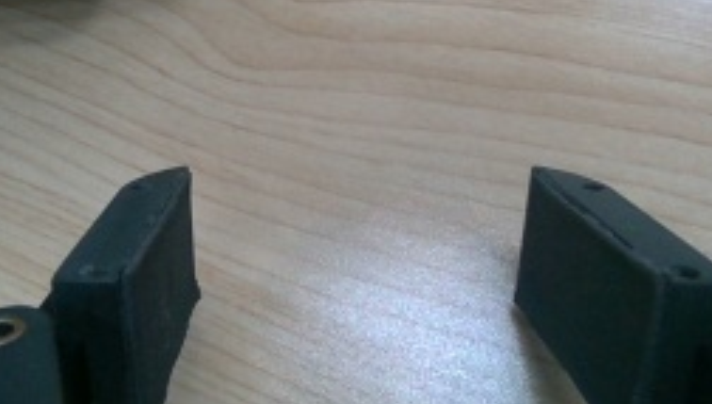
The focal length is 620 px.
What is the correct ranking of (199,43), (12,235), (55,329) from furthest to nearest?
(199,43) → (12,235) → (55,329)

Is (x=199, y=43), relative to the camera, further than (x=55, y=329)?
Yes

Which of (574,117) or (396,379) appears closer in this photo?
(396,379)

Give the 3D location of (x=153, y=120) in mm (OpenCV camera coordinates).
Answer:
(-48, -19, 141)

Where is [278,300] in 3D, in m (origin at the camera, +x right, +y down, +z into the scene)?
(-0.015, 0.019, 0.116)

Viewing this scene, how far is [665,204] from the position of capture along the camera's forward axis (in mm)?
119

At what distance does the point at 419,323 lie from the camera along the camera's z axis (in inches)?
4.40

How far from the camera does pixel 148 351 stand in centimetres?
7.4

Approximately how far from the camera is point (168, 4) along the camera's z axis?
161 mm

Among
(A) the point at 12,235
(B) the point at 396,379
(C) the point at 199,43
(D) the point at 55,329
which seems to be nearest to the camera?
(D) the point at 55,329

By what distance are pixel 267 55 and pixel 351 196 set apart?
46 millimetres

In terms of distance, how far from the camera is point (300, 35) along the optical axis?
15.0 cm

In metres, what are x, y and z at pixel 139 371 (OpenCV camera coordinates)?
(-0.026, 0.020, 0.071)

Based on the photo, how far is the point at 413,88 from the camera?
0.454ft

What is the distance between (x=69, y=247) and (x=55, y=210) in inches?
0.43

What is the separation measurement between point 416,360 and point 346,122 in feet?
0.18

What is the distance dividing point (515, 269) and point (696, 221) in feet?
0.11

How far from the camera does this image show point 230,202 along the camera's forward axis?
5.02 inches

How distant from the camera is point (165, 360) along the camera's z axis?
82 millimetres

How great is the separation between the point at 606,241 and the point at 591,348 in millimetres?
14

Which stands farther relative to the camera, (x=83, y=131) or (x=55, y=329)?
(x=83, y=131)

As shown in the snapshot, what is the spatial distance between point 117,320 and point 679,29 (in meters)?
0.13

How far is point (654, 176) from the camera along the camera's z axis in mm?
123
